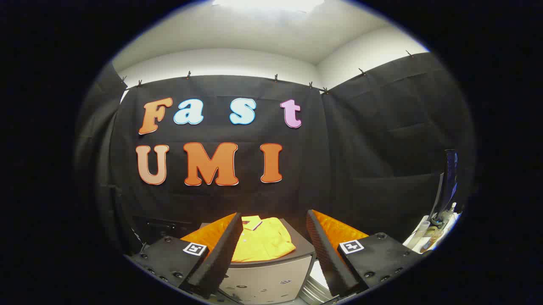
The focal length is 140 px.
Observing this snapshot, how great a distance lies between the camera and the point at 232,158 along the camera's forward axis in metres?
0.925

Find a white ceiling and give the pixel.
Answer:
(262, 38)

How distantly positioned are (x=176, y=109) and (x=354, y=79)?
163.1cm

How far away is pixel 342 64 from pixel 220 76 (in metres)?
1.757

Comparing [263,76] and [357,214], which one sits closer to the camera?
[357,214]

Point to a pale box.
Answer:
(267,279)

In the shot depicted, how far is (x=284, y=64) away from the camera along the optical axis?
1.693 metres

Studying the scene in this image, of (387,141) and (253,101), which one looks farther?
(253,101)

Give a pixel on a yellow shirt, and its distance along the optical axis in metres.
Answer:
(262,243), 0.360 metres

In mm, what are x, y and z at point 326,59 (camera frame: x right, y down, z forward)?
(910, -1957, 1728)

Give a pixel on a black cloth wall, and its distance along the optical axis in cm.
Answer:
(360, 170), 93.4 cm

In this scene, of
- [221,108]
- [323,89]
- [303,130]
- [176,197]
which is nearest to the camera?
[176,197]

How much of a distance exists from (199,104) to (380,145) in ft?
4.692

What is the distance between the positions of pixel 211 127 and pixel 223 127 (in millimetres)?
96

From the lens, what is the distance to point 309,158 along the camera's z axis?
1.145 meters

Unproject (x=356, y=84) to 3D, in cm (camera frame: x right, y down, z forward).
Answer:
(77.7, -76.8, 95.4)

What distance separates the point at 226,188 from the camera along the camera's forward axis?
879mm

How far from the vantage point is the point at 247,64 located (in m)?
1.426

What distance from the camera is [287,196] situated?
3.386 feet

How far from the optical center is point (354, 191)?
955 millimetres

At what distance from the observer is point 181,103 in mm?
820
